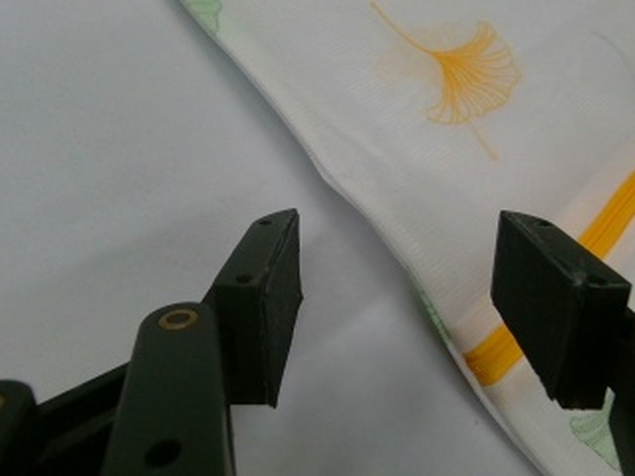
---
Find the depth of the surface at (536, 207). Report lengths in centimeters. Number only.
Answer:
14.8
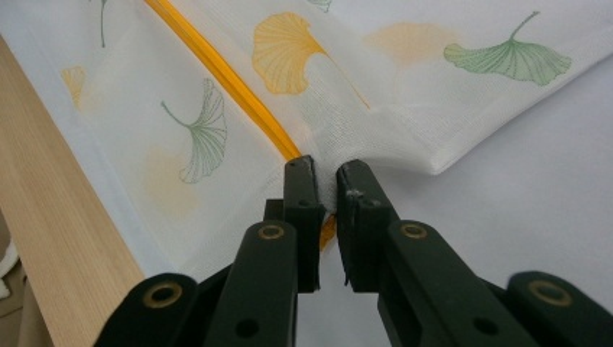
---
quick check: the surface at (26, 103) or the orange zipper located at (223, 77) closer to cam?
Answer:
orange zipper located at (223, 77)
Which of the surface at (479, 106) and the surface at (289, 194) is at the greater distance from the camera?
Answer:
surface at (479, 106)
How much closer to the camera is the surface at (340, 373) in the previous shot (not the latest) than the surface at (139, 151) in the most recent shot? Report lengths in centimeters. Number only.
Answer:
7.2
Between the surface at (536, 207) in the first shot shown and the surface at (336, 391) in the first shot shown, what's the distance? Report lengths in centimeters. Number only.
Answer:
9.5
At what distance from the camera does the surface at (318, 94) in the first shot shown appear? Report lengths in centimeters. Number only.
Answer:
14.3
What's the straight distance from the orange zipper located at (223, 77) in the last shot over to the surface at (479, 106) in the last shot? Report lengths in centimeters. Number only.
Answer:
13.4
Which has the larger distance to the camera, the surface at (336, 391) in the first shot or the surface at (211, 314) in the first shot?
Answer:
surface at (336, 391) in the first shot
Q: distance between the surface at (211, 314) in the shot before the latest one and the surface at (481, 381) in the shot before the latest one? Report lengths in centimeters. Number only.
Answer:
9.2
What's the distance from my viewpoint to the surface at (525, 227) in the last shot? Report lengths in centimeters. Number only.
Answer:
13.7
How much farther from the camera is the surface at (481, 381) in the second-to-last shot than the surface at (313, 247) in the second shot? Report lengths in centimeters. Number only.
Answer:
4.8
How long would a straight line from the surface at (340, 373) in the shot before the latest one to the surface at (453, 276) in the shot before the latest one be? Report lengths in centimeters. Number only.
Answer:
4.7
